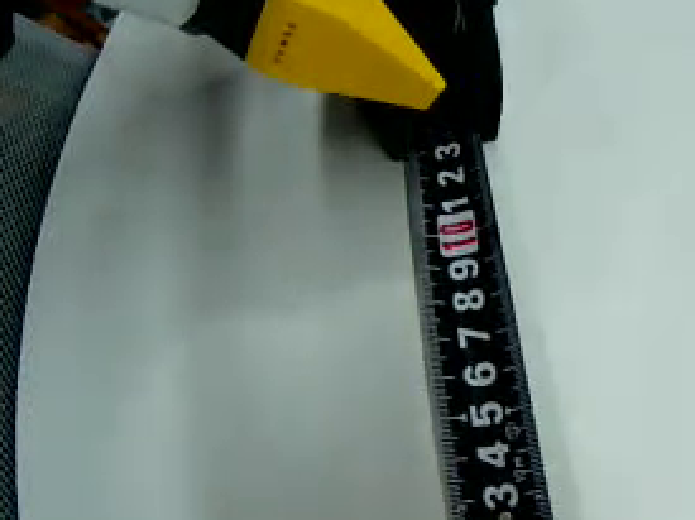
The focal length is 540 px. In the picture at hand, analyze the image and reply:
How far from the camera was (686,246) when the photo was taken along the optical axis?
128 millimetres

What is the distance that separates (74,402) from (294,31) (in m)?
0.159

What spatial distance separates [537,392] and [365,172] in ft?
0.300

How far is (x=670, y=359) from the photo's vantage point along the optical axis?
11.7 cm

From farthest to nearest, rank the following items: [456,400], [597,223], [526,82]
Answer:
[526,82] → [597,223] → [456,400]

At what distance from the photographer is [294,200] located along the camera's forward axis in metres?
0.184

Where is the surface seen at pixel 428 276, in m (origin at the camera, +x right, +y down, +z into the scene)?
(0.020, 0.004, 0.134)

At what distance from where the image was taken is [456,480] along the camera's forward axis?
111 millimetres

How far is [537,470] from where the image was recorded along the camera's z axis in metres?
0.107

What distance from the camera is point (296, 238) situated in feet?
0.581

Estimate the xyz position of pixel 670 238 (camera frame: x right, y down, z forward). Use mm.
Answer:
(89, -8, 130)

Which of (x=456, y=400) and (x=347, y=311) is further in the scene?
(x=347, y=311)

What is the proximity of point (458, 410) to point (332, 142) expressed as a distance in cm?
11.0

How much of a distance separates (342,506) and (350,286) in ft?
0.209

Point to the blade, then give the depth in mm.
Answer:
(476,367), 119 mm

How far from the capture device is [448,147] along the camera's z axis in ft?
0.492

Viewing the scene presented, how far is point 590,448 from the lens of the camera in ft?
0.382

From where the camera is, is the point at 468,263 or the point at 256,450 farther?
the point at 256,450
